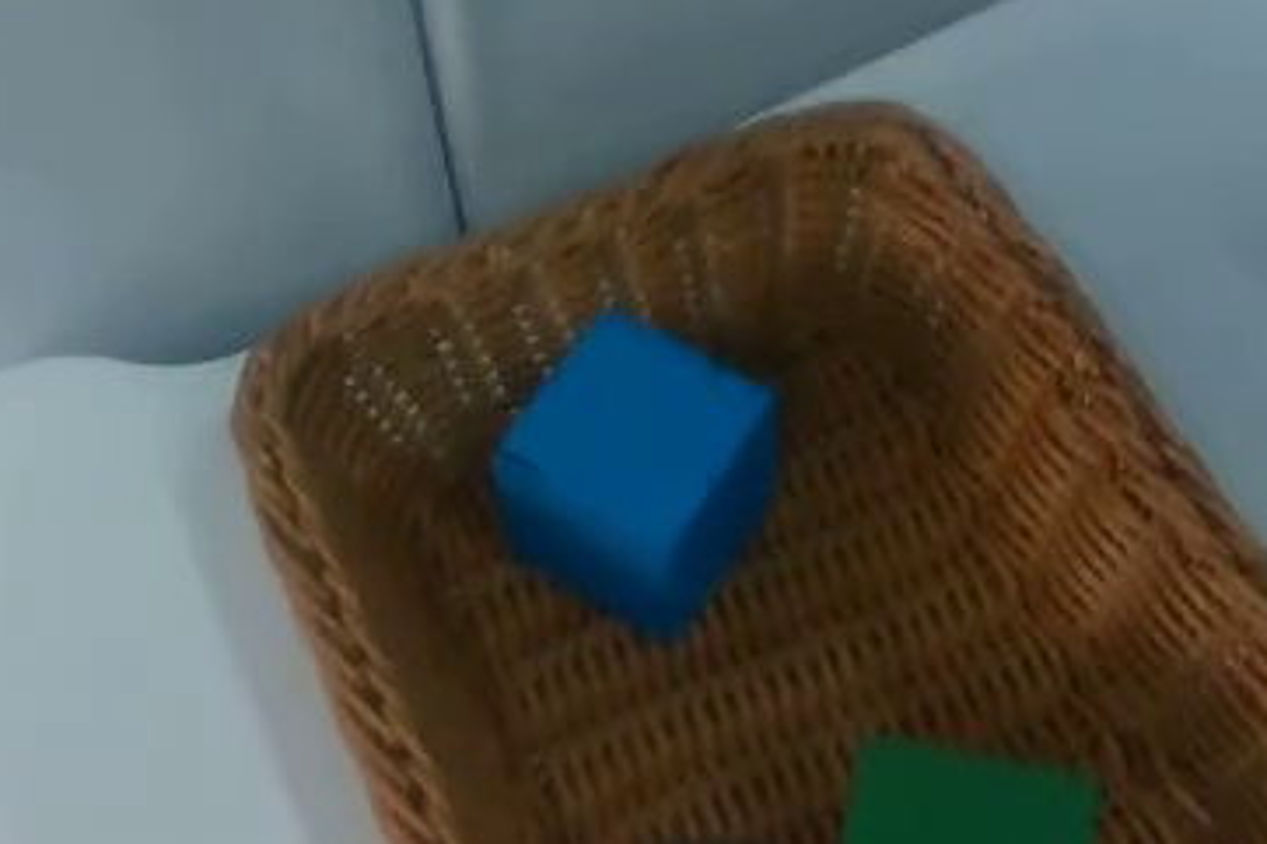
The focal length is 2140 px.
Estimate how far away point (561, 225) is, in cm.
53.1
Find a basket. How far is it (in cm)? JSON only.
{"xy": [334, 639], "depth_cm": 47.5}
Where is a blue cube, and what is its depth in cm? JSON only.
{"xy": [635, 471], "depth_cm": 49.3}
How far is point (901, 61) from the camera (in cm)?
63.2
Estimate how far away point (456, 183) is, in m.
0.632
